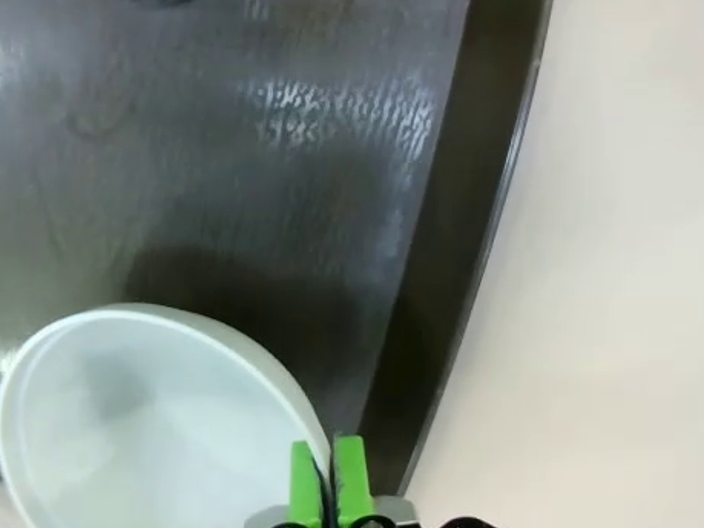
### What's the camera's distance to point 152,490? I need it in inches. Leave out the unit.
6.3

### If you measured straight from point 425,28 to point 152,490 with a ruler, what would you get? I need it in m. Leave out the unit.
0.169

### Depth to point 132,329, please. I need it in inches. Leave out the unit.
5.7

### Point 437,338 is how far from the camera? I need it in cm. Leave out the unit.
19.8

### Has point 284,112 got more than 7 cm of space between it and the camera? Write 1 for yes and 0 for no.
1

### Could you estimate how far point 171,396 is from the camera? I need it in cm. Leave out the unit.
15.6

